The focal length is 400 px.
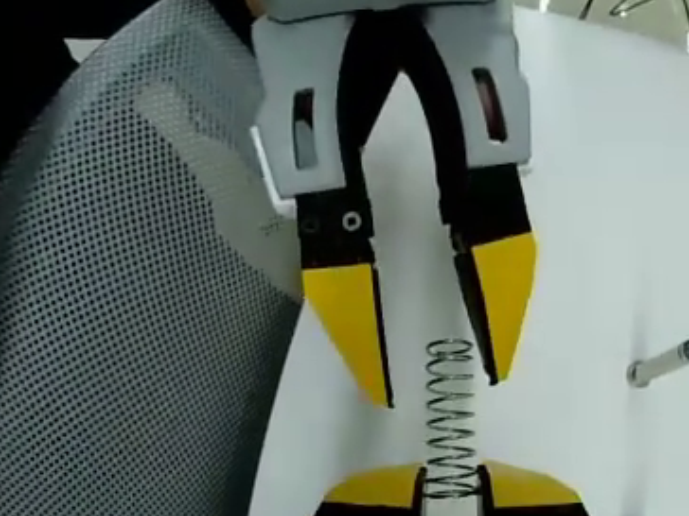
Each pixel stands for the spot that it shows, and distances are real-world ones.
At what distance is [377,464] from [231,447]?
10.0 centimetres

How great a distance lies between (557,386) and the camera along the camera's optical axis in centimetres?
18.7

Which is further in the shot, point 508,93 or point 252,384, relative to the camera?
point 252,384

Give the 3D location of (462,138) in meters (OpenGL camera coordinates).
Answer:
(0.034, 0.037, -0.114)

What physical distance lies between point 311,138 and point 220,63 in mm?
130

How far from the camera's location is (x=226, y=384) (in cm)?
23.3

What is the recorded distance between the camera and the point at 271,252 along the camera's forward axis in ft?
0.848

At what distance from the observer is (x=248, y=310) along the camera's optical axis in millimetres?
247

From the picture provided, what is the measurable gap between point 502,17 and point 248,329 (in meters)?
0.216

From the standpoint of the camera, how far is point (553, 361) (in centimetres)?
19.4

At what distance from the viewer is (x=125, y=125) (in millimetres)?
175

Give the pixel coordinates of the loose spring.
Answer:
[453, 411]

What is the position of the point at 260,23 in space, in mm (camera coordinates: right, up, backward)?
(-32, 76, -114)

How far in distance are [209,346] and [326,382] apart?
2.87 inches

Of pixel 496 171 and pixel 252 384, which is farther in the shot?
pixel 252 384

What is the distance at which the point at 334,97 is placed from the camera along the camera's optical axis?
115 mm

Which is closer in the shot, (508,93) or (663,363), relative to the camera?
(508,93)

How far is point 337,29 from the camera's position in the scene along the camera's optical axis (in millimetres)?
113
